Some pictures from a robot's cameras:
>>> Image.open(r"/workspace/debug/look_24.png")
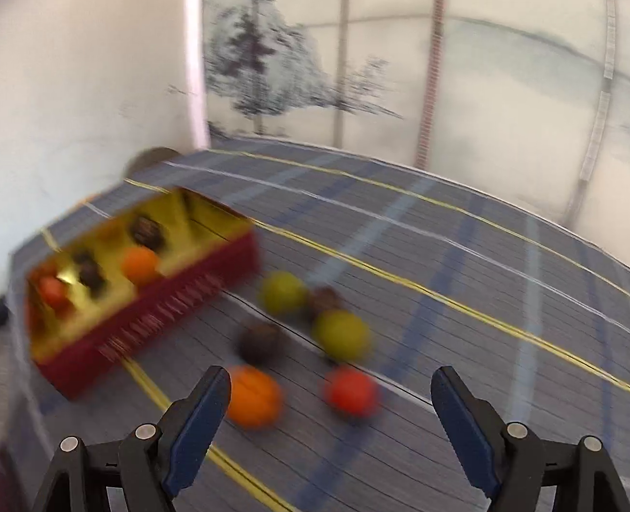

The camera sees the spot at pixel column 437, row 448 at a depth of 14.8 cm.
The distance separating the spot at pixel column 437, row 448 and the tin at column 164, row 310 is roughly 22.4 cm.
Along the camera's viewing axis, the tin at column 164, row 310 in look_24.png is 21.3 cm out.
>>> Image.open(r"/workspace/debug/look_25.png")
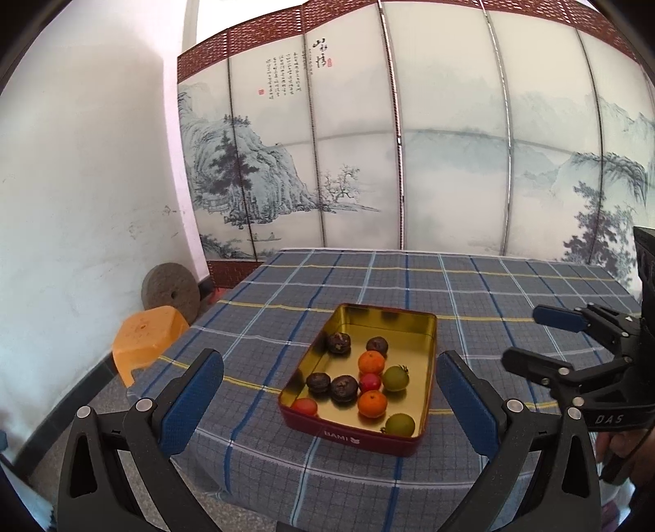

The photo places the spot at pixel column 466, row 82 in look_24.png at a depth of 65.7 cm.
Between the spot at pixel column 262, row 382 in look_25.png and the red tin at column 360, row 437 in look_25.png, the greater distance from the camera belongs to the spot at pixel column 262, row 382 in look_25.png.
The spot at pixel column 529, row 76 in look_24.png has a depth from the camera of 52.9 cm.
